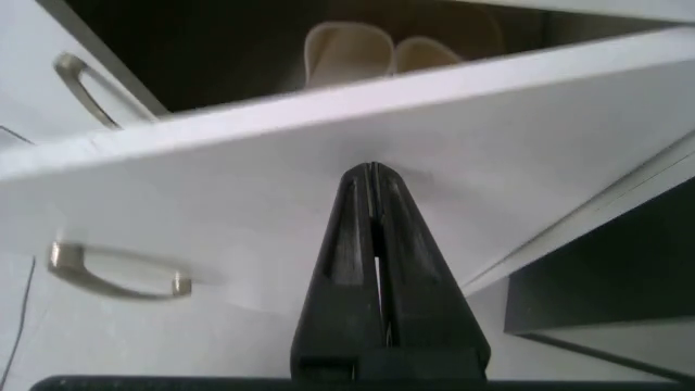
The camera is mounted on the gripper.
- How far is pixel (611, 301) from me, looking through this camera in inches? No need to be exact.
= 19
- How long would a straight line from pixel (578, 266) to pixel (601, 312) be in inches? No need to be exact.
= 4
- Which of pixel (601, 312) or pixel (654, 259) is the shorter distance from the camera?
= pixel (654, 259)
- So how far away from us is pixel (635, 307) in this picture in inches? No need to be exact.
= 17
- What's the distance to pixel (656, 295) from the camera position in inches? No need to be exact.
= 15
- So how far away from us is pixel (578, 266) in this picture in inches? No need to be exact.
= 23
